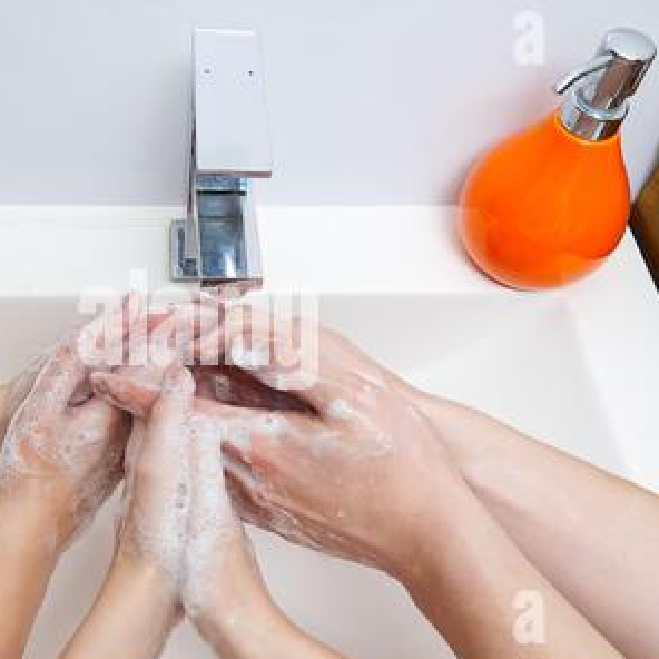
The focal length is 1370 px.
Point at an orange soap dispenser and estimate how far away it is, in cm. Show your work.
Location: (559, 179)
Opposite edges: (502, 281), (640, 34)
Size in pixels = √((640 - 502)² + (281 - 34)²) = 283 px
Real size ≈ 16.6 cm
Distance from the camera = focal length × real size / size in pixels = 1370 × 16.6 / 283 = 80.4 cm
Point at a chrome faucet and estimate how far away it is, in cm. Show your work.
Location: (223, 163)
Opposite edges: (217, 288), (232, 30)
Size in pixels = √((232 - 217)² + (288 - 30)²) = 258 px
Real size ≈ 14.1 cm
Distance from the camera = focal length × real size / size in pixels = 1370 × 14.1 / 258 = 74.9 cm
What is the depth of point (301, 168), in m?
0.864
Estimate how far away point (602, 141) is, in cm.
78.3
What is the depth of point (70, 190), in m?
0.871
